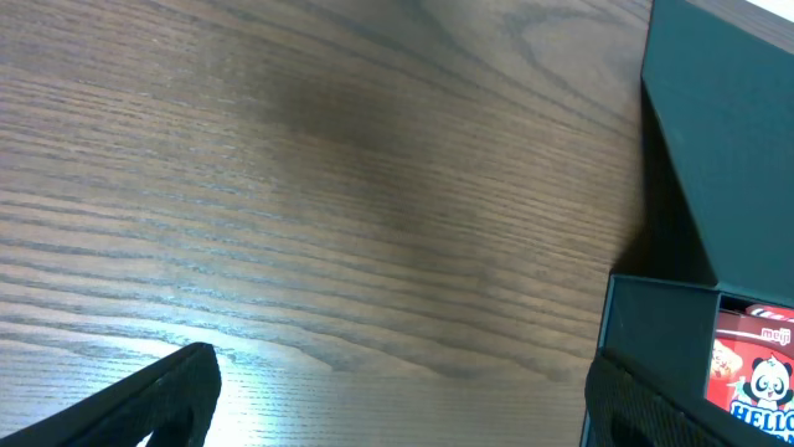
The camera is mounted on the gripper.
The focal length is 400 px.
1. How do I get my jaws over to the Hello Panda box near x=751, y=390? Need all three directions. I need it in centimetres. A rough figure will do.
right by 21 centimetres; down by 12 centimetres; forward by 10 centimetres
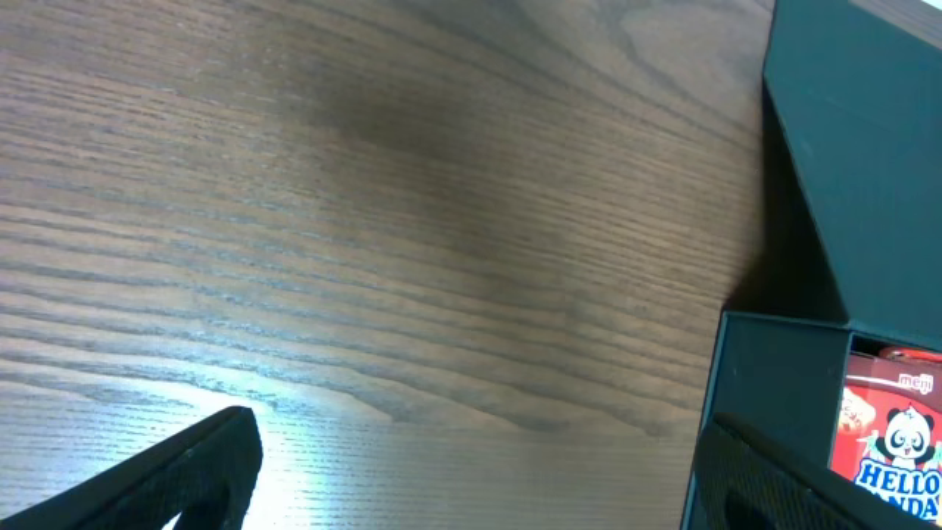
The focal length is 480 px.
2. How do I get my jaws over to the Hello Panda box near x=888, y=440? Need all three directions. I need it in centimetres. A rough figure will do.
right by 21 centimetres; down by 12 centimetres; forward by 11 centimetres
